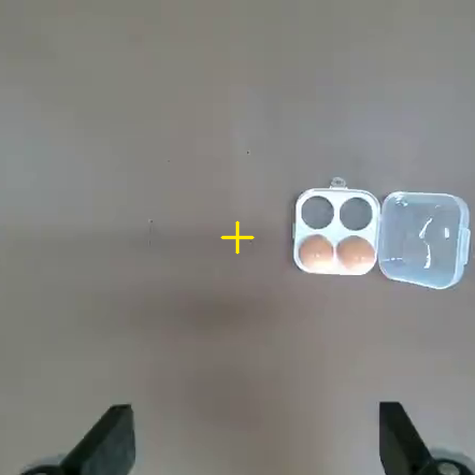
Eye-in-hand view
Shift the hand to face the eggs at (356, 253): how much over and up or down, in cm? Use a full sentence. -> To line the gripper up with the eggs at (356, 253), it should move 10 cm right and 2 cm up.
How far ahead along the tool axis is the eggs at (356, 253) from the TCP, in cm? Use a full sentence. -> The gripper's remaining advance to be level with the eggs at (356, 253) is 36 cm.
